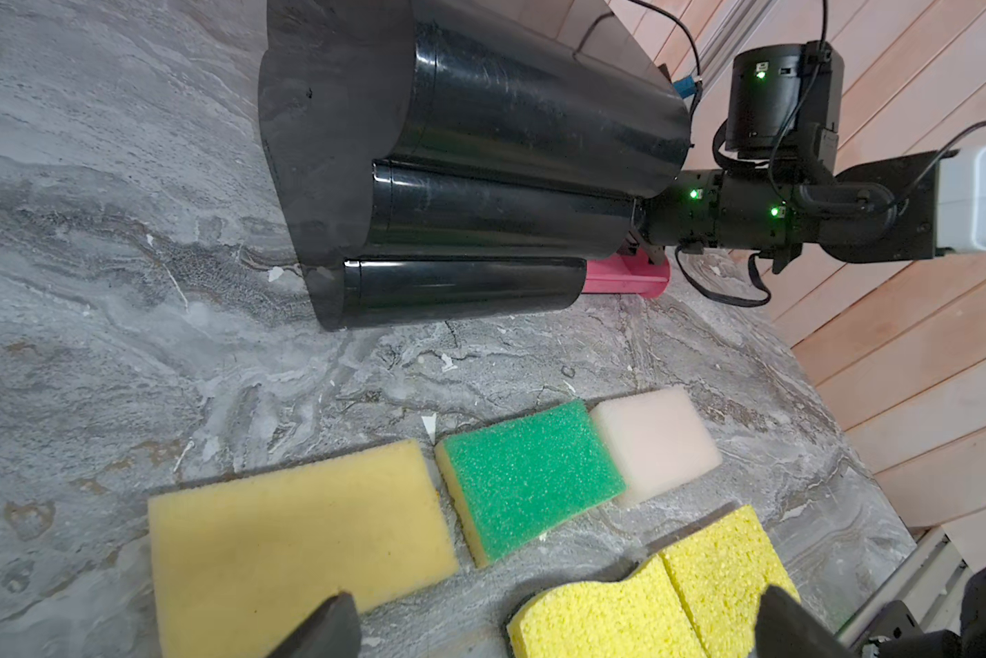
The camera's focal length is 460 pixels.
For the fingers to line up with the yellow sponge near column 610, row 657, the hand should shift 1 inch to the right.
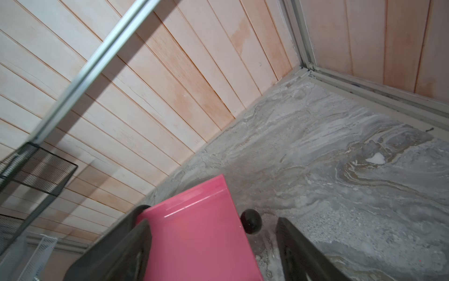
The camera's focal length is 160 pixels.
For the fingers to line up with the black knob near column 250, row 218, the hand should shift 2 inches to the right.
